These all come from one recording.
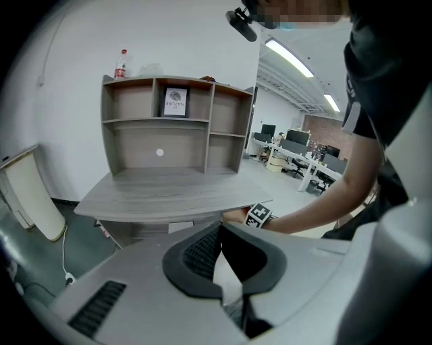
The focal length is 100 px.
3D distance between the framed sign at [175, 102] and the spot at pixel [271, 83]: 3.9 metres
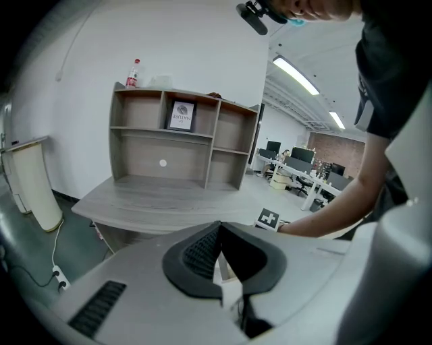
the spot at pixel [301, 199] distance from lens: 2.3 metres
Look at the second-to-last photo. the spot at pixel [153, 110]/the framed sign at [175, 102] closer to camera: the spot at pixel [153, 110]
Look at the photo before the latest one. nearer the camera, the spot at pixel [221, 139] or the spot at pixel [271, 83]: the spot at pixel [221, 139]
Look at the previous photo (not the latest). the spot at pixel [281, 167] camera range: 2.9 metres
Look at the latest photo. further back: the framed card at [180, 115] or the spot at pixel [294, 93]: the spot at pixel [294, 93]
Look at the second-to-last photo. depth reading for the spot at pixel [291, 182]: 2.4 metres
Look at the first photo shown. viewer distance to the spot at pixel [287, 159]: 3.3 metres
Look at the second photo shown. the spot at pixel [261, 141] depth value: 3.6 metres
